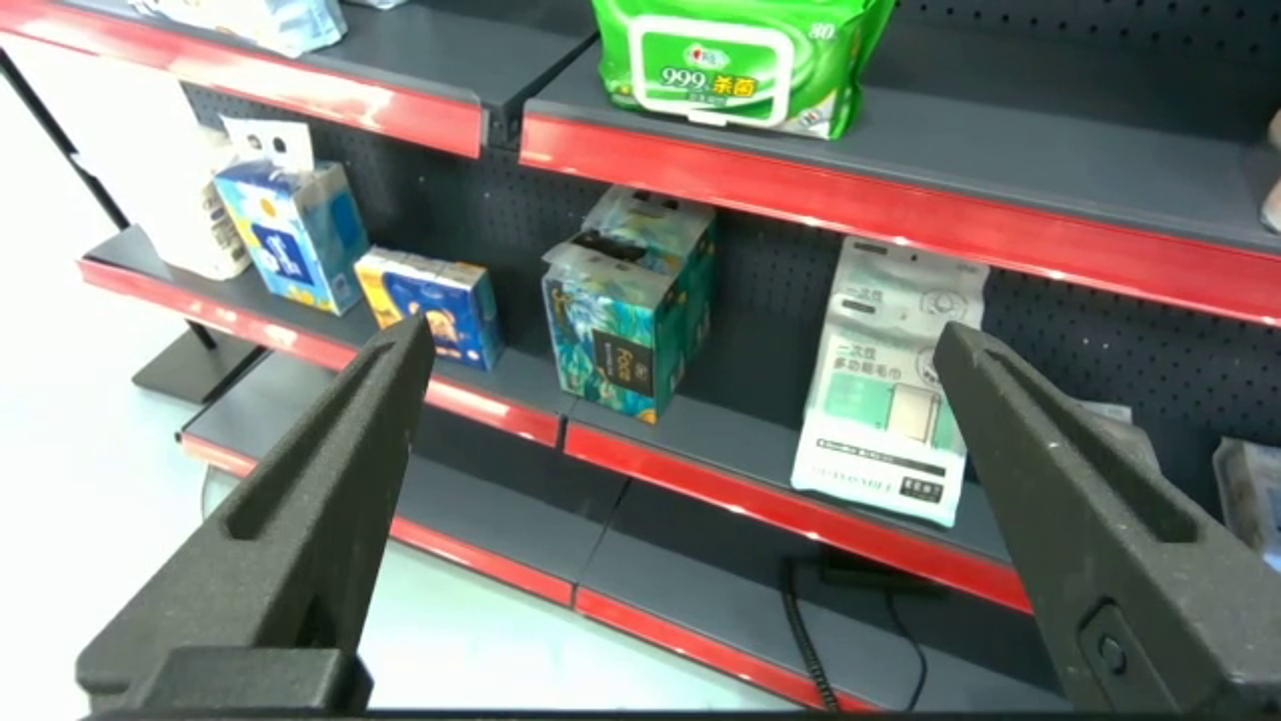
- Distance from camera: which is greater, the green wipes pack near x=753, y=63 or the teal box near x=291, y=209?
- the teal box
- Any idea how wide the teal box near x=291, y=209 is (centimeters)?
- 14.5 cm
